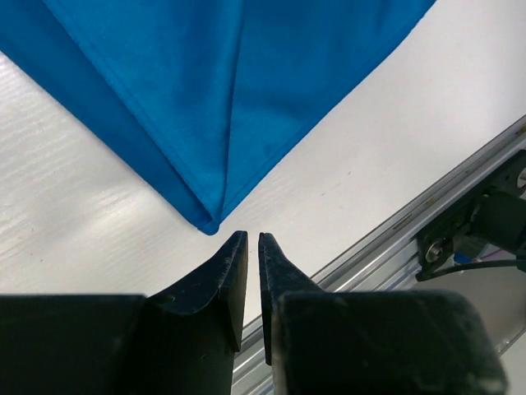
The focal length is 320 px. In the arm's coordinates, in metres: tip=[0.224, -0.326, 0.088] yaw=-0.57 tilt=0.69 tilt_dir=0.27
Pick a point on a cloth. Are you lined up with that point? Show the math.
Cloth: pixel (201, 90)
Where the gripper would land if lowered vertically: (204, 191)
Offset right in the image: about 0.002 m
Offset up in the image: about 0.061 m
Image right, in the arm's axes = (cos(yaw), sin(yaw)) = (cos(-0.57), sin(-0.57)) = (0.842, -0.540)
Image up, in the arm's axes = (-sin(yaw), cos(yaw)) = (0.540, 0.842)
Move = offset right * image right + offset up * image up = 0.002 * (0.842, -0.540) + 0.061 * (0.540, 0.842) = (0.035, 0.050) m
Target = tip + move = (0.224, -0.326) + (0.035, 0.050) = (0.259, -0.276) m
Length of the move = sqrt(0.035^2 + 0.050^2) = 0.061 m
Lined up (within 0.02 m)? 0.061 >= 0.02, so no
